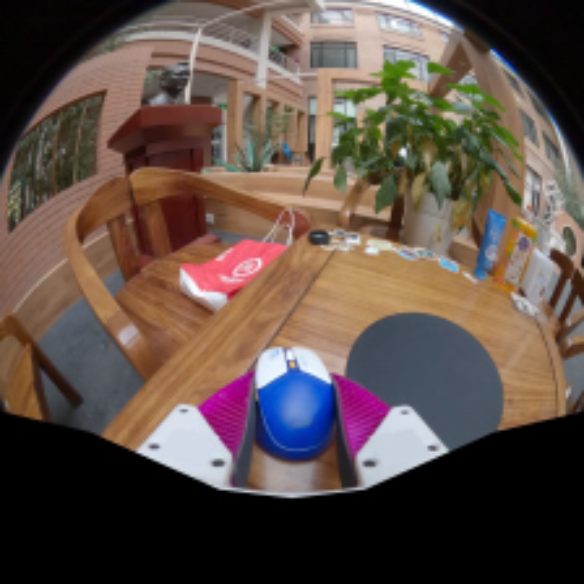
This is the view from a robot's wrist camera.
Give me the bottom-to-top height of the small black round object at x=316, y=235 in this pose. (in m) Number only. 0.020
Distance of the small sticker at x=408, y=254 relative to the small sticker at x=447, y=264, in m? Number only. 0.102
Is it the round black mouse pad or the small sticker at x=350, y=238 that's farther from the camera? small sticker
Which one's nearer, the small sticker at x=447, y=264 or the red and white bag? small sticker
